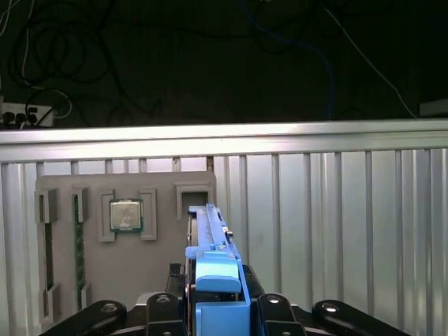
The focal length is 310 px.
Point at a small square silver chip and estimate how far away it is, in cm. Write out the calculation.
Position in the image: (126, 216)
Opposite edges: (125, 199), (125, 231)
Apparent span = 231 − 199 = 32 px
Actual span ≈ 3.6 cm
Depth = focal length × actual span ÷ apparent span = 310 × 3.6 ÷ 32 = 34.9 cm
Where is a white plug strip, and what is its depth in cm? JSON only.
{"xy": [20, 109], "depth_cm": 114.1}
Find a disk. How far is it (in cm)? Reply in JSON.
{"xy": [207, 235], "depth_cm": 17.8}
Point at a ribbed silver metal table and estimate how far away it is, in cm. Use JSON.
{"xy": [337, 216], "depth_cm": 38.7}
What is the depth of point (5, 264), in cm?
36.2
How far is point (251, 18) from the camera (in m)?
1.210
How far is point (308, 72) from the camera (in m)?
1.236
